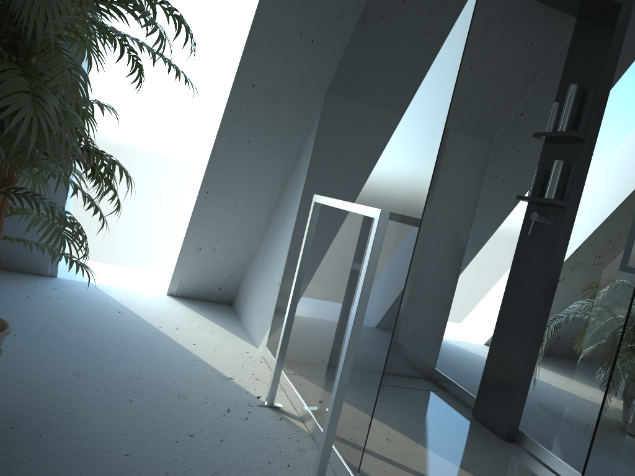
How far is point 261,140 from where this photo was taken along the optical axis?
9.37 ft

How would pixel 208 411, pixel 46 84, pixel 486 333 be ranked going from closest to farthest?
pixel 46 84, pixel 208 411, pixel 486 333

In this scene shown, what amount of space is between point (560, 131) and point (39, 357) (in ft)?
7.69

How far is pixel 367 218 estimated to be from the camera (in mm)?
1940

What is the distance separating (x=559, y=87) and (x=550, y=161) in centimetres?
35

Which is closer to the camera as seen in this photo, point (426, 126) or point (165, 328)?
point (426, 126)

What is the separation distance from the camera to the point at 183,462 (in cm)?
163

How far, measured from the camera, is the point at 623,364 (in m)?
1.25

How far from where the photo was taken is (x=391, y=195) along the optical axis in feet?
5.90

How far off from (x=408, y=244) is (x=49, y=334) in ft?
5.51

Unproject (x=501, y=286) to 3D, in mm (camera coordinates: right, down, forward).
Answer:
(916, 239, 2732)

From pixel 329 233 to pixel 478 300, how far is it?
106cm

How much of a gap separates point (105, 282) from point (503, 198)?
2.46 metres

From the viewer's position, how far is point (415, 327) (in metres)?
3.05

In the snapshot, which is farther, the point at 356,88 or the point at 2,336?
the point at 356,88

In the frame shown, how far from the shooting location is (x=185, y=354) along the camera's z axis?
2.56 m

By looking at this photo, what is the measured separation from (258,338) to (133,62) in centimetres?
168

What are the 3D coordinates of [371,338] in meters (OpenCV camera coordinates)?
(0.17, 0.32, 1.73)

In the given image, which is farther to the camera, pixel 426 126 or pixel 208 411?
pixel 208 411

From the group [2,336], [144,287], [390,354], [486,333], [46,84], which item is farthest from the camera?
[144,287]

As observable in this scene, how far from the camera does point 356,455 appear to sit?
168cm

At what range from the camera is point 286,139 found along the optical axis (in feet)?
9.42

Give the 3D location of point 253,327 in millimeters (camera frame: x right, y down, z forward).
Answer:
(-357, 503, 3087)
